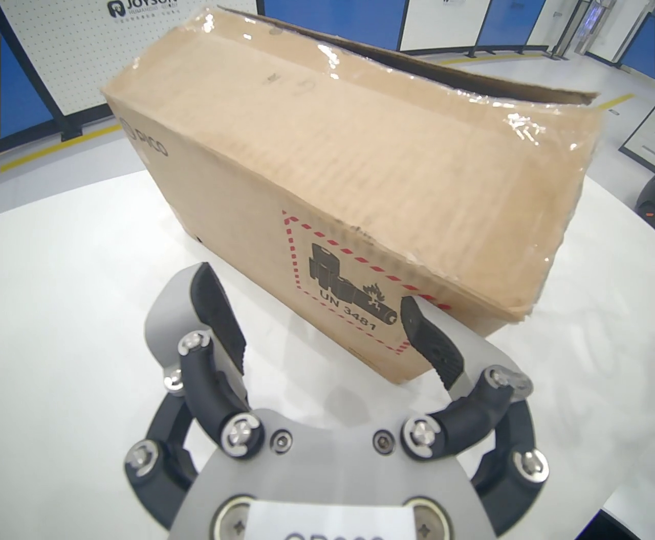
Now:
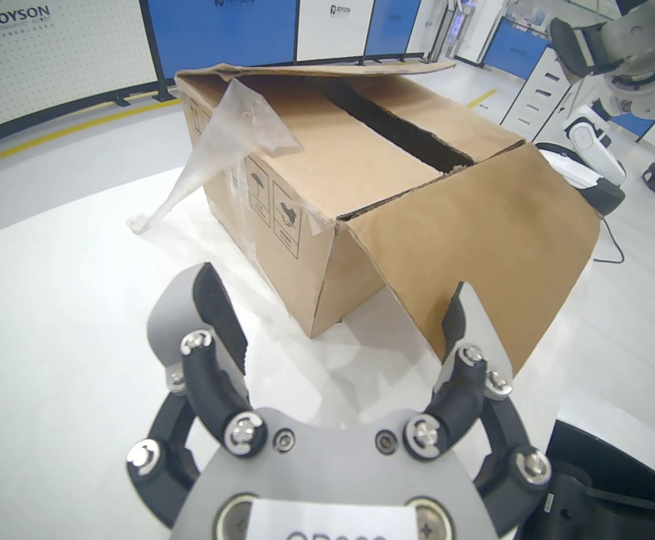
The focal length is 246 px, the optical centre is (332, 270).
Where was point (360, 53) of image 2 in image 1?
[471, 43]
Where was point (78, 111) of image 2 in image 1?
hidden
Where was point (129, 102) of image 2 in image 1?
hidden
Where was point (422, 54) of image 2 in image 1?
[546, 47]
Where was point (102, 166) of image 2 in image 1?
hidden
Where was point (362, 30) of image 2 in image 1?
[477, 19]
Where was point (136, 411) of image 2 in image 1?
[134, 365]
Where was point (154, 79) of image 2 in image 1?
hidden
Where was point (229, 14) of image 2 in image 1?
[338, 5]
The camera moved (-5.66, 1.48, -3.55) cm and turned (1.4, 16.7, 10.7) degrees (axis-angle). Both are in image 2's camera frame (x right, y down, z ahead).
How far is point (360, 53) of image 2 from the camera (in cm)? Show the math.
In image 1: (471, 43)
Lens distortion: too large to triangulate
Depth ≈ 317.2 cm
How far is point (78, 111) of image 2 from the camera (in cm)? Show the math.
In image 1: hidden, so can't triangulate
Depth ≈ 150.7 cm
